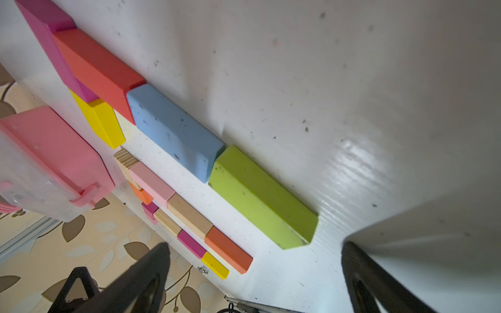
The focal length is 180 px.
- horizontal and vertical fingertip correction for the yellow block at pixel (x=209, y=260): 83 mm to the left; 217 mm down
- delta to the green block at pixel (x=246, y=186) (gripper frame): 5 mm to the left; 36 mm up; 8 mm forward
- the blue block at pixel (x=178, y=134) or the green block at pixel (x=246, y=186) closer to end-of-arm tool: the green block
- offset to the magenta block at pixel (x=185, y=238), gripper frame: 127 mm to the left; 183 mm down; 157 mm forward
